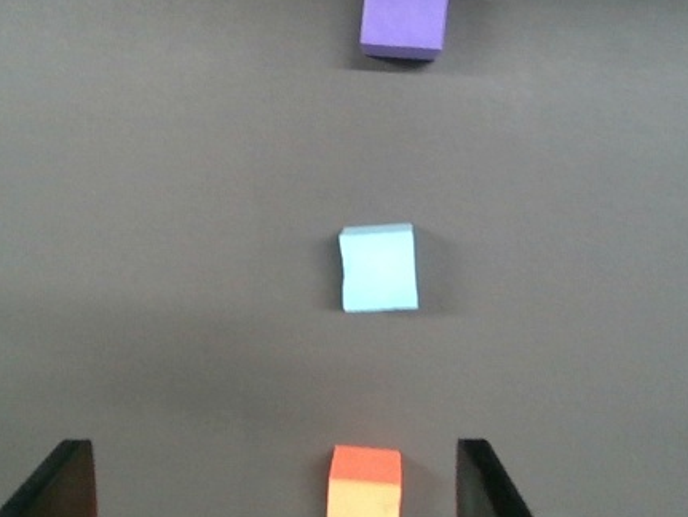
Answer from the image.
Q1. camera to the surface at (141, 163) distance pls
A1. approx. 0.557 metres

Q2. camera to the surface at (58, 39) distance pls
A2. approx. 0.542 metres

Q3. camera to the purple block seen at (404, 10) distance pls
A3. approx. 0.471 metres

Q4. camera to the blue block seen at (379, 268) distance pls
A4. approx. 0.521 metres

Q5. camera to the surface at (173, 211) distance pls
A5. approx. 0.562 metres

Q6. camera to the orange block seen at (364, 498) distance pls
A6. approx. 0.538 metres

